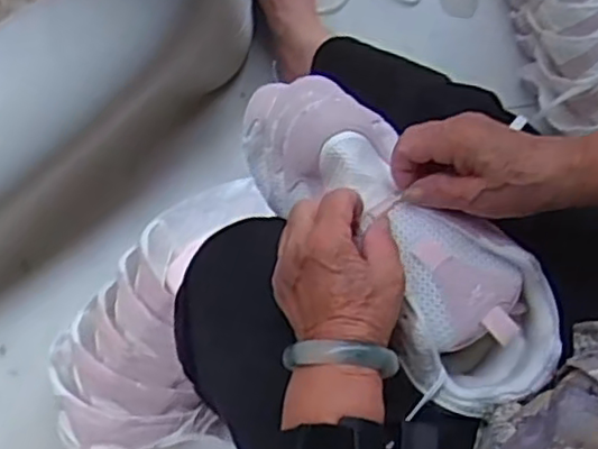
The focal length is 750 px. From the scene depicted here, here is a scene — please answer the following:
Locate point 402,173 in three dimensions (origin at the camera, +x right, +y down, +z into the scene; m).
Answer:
(0.069, -0.034, 0.495)

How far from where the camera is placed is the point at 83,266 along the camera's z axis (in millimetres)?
902

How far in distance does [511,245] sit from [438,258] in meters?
0.05

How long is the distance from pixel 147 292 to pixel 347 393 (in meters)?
0.35

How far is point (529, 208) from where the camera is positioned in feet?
1.52

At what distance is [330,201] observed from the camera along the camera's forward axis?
18.03 inches

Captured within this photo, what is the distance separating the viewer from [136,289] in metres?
0.72

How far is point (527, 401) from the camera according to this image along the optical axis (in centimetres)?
46.7

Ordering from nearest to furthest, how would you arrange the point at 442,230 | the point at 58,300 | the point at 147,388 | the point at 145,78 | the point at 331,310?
1. the point at 331,310
2. the point at 442,230
3. the point at 147,388
4. the point at 145,78
5. the point at 58,300

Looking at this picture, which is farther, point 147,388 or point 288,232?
point 147,388

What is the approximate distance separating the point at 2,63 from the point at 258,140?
311 millimetres

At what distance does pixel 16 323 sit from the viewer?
0.89 meters

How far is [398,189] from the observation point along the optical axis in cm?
50.8

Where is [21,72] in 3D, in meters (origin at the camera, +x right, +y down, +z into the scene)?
(-0.271, -0.149, 0.740)

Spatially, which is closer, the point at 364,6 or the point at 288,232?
the point at 288,232

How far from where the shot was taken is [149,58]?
2.586 ft

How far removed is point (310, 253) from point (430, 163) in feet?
0.36

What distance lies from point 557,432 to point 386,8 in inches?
30.21

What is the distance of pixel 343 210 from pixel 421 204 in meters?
0.07

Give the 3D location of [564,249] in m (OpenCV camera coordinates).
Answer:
(0.174, 0.016, 0.484)

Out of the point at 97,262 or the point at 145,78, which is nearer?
the point at 145,78

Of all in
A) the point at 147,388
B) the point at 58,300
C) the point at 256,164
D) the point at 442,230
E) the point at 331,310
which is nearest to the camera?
the point at 331,310

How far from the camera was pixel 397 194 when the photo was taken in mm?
514
